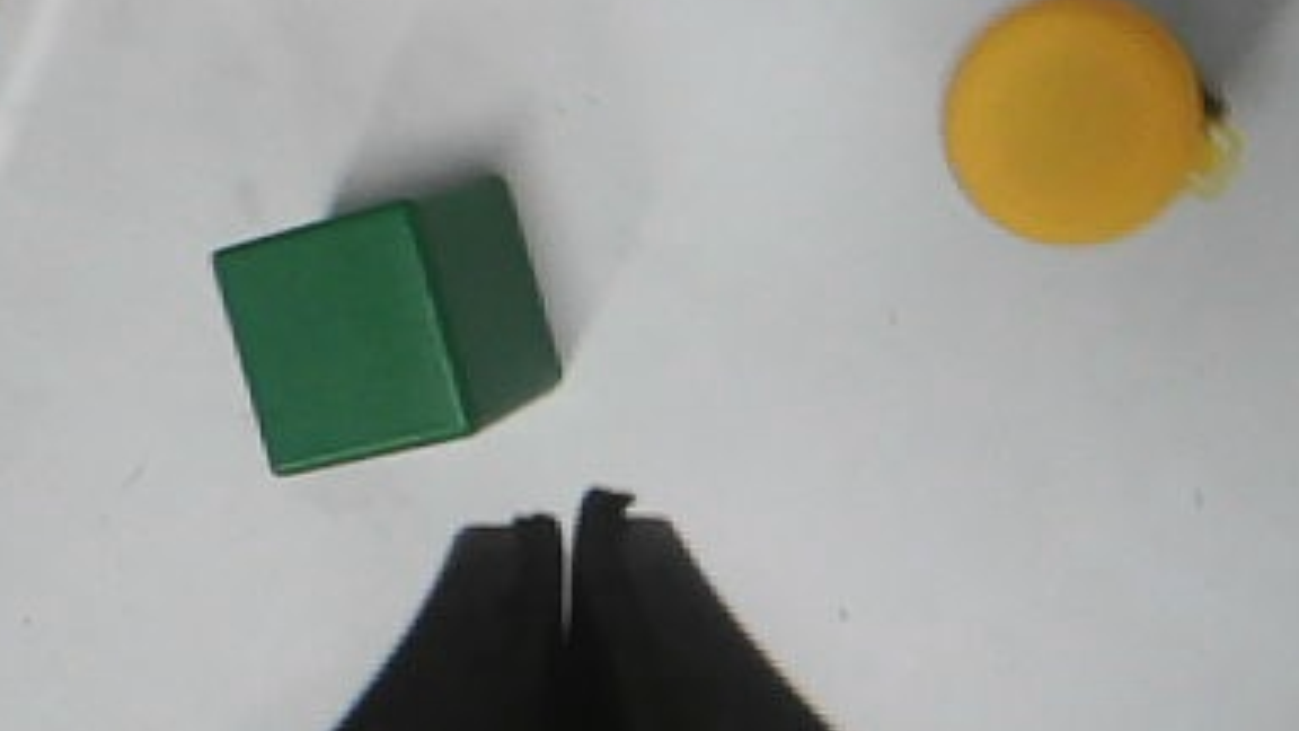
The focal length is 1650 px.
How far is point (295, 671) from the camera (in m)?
0.407
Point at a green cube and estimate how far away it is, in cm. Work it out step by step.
Location: (387, 323)
Endpoints: (246, 368), (536, 288)
Size in pixels = √((536 - 246)² + (368 - 288)²) = 301 px
Physical size ≈ 6.4 cm
Depth = focal length · physical size / size in pixels = 1650 · 6.4 / 301 = 35.1 cm
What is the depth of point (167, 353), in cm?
40.7
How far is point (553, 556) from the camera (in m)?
0.118
